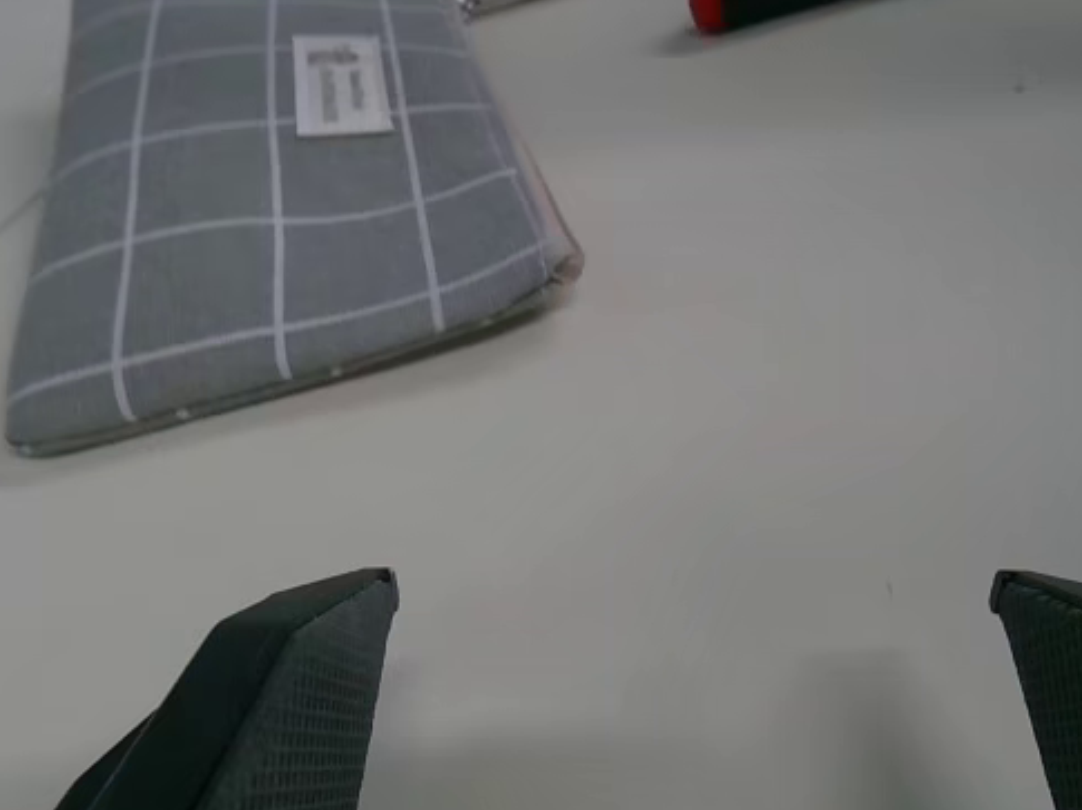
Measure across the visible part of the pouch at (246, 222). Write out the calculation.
Real size ≈ 12.9 cm
Endpoints: (41, 222), (565, 222)
Apparent size = 565 - 41 = 524 px
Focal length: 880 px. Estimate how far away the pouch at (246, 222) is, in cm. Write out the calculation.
Distance from the camera = focal length × real size / apparent size = 880 × 12.9 / 524 = 21.7 cm
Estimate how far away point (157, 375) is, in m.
0.18
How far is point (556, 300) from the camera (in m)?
0.20
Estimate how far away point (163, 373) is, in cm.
17.9
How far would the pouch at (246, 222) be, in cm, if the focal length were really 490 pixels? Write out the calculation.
Distance from the camera = focal length × real size / apparent size = 490 × 12.9 / 524 = 12.1 cm
